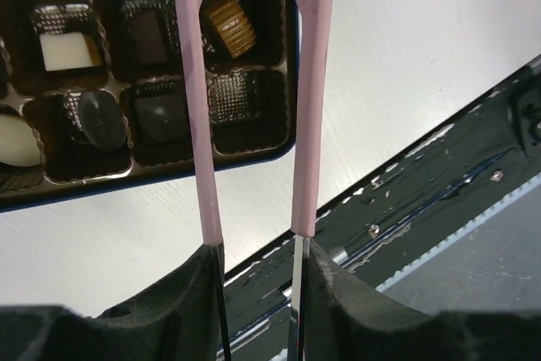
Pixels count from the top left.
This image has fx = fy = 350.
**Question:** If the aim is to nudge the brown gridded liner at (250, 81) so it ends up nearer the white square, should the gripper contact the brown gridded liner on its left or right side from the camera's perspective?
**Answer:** Right

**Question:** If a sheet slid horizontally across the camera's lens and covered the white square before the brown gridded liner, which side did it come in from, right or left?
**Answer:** Left

